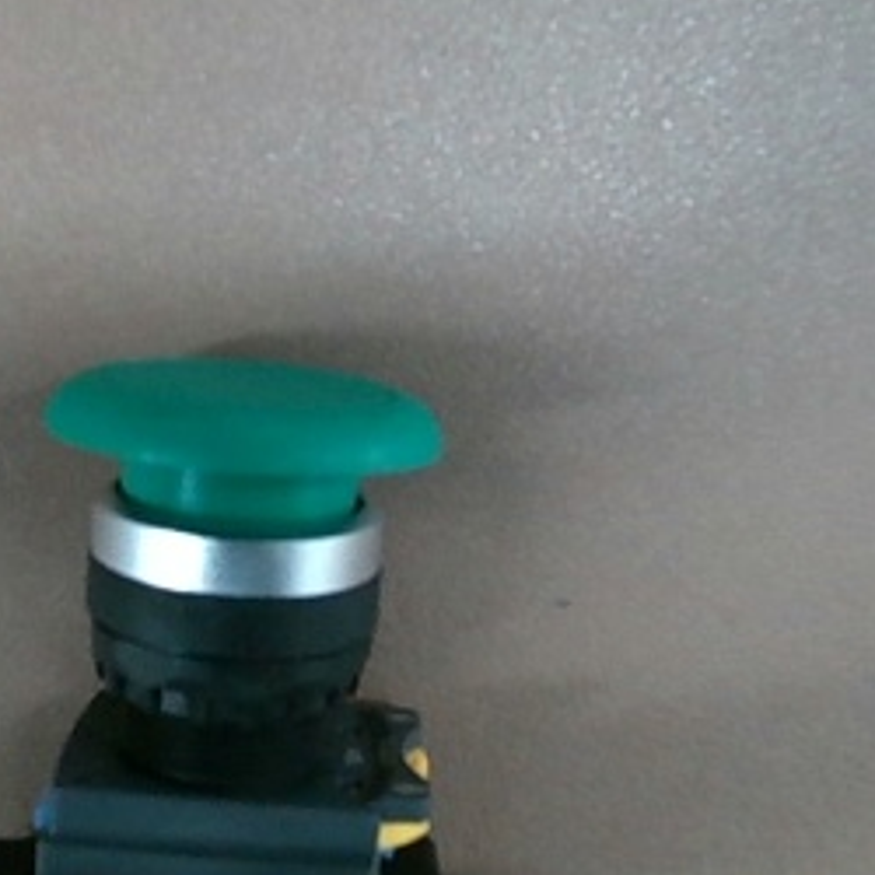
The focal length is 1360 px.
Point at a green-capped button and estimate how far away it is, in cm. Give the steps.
Pixel: (236, 446)
Endpoints: (75, 446), (442, 446)
Size in the image = 442 - 75 = 367 px
Actual size ≈ 3.6 cm
Depth = focal length · actual size / size in the image = 1360 · 3.6 / 367 = 13.3 cm
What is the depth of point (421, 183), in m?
0.146
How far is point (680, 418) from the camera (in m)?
0.148
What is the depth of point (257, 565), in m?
0.127
